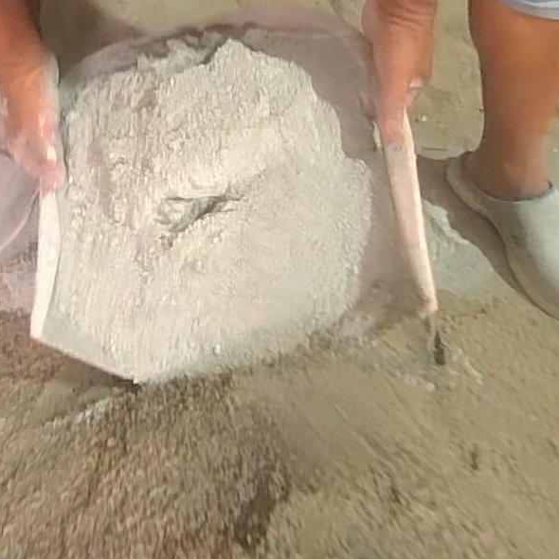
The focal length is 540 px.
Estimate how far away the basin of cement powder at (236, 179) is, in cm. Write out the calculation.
Edge pixels: (40, 202), (420, 200)
Actual span ~ 36.3 cm
Span in the image = sqrt((420 - 40)**2 + (202 - 200)**2) = 380 px
Distance = focal length * actual span / span in the image = 540 * 36.3 / 380 = 51.6 cm
